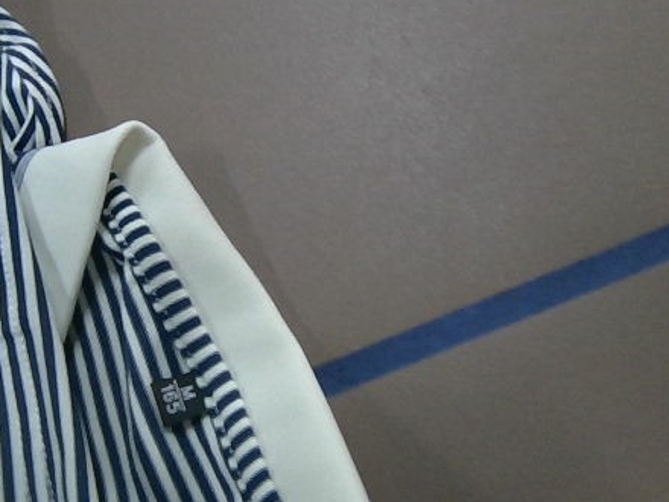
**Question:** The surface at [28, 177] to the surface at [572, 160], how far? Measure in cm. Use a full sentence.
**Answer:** The distance of the surface at [28, 177] from the surface at [572, 160] is about 16.9 cm.

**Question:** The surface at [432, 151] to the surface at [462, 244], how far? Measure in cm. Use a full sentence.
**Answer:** The distance of the surface at [432, 151] from the surface at [462, 244] is about 3.4 cm.

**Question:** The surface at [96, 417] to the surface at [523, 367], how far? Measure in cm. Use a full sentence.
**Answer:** The distance of the surface at [96, 417] from the surface at [523, 367] is about 12.1 cm.

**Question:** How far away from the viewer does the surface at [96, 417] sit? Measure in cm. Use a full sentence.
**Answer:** Measured from the camera, the surface at [96, 417] is 19.5 cm away.

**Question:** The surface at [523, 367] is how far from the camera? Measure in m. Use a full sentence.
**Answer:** The surface at [523, 367] appears at a camera distance of 0.205 m.

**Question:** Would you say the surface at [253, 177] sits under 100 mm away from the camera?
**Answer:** Nope

